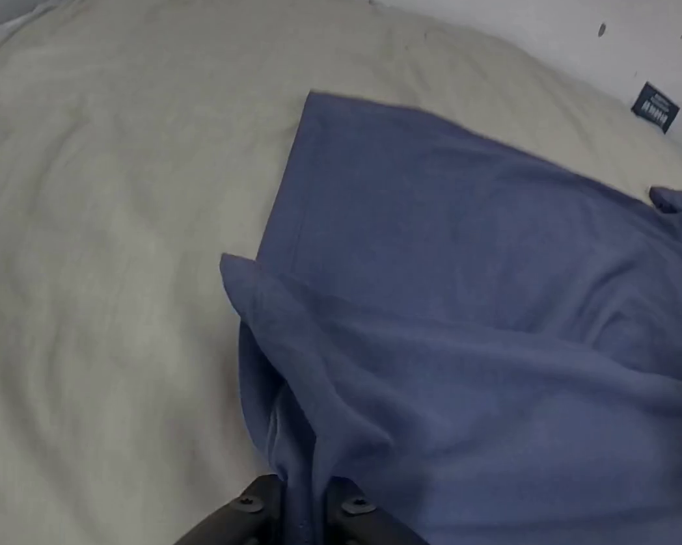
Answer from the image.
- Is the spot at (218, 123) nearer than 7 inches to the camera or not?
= nope
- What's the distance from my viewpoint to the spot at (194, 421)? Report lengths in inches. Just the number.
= 5.3
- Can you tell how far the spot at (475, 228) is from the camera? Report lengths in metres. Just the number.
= 0.245
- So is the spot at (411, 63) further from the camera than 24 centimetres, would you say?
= yep
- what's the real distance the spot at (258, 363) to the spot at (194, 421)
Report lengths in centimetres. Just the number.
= 3.7
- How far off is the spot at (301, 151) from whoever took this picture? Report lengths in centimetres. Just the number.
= 25.9
